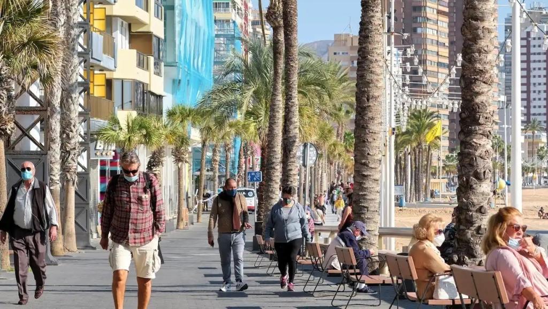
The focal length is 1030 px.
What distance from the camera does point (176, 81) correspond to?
6925cm

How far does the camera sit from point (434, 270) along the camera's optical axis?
34.9 ft

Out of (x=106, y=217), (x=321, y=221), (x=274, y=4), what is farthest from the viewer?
(x=321, y=221)

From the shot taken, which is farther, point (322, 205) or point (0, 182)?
point (322, 205)

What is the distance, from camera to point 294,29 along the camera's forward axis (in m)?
27.9

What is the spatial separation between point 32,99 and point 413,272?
18808 mm

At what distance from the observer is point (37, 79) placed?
21.4 m

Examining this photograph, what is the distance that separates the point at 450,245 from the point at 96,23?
3665 cm

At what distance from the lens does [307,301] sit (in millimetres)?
14047

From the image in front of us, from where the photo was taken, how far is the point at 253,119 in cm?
4203

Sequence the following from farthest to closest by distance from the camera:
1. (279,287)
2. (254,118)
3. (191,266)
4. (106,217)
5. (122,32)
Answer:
(122,32)
(254,118)
(191,266)
(279,287)
(106,217)

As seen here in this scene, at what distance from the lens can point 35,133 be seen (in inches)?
1039

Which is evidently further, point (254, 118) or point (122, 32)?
point (122, 32)

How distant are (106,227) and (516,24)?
43.0 ft

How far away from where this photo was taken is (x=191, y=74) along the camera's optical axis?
74.5 metres

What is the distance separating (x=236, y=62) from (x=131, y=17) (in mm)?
11017

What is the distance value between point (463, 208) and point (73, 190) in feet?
56.6

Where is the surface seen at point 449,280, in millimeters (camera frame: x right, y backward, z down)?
(1794, -10586, 1290)

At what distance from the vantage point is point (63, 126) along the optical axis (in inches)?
1049

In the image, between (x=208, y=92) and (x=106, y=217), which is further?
(x=208, y=92)

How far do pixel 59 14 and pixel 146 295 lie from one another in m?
16.5

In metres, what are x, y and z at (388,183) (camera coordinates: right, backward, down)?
(3.85, -34.81, 0.96)

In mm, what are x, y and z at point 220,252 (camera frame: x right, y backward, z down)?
(-807, -15680, 1489)
